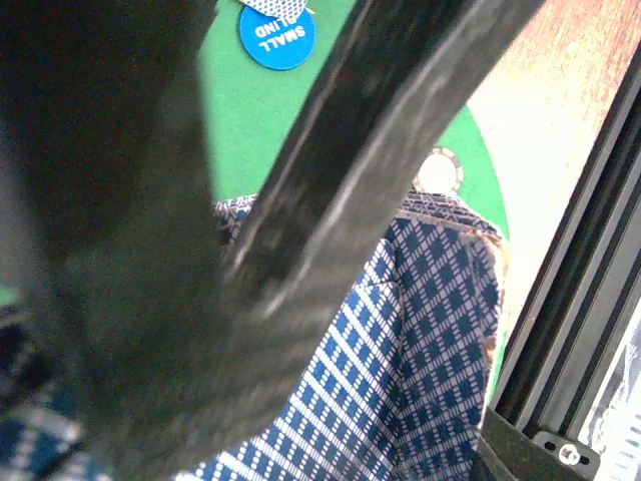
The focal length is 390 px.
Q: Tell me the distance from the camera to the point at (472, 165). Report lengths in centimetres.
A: 28.8 cm
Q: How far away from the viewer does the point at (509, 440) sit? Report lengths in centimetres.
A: 6.1 cm
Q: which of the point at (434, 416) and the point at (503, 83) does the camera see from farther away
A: The point at (503, 83)
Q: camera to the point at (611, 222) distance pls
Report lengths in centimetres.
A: 31.3 cm
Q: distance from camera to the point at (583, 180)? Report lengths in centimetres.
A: 31.6 cm
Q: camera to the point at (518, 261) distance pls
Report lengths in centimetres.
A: 30.2 cm
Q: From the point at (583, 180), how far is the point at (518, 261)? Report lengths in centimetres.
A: 9.0 cm
